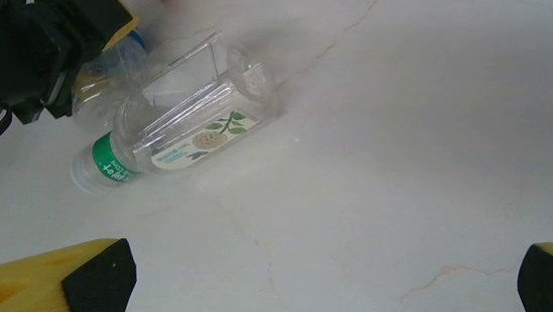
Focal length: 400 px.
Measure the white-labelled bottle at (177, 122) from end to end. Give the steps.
True span ≈ 16.5 cm
Edges: (81, 188), (262, 64)
Span in the image = √((262 - 81)² + (188 - 64)²) = 219 px
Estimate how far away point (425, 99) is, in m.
0.242
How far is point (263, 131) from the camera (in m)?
0.288
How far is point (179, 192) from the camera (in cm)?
30.2
